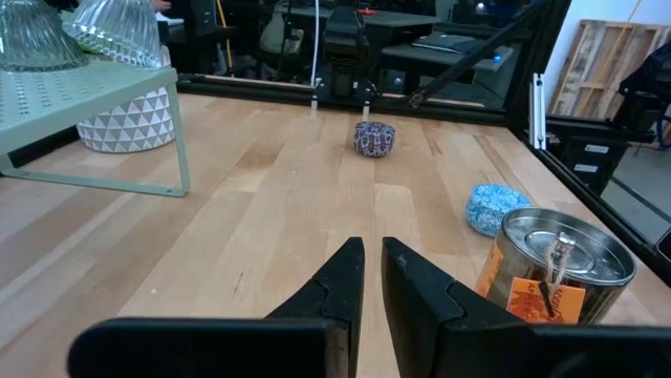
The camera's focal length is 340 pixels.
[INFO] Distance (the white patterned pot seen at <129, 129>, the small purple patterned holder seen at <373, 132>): 33.9 centimeters
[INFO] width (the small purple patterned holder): 6.0 centimeters
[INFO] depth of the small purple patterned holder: 50.7 centimeters
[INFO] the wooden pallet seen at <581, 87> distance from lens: 342.4 centimeters
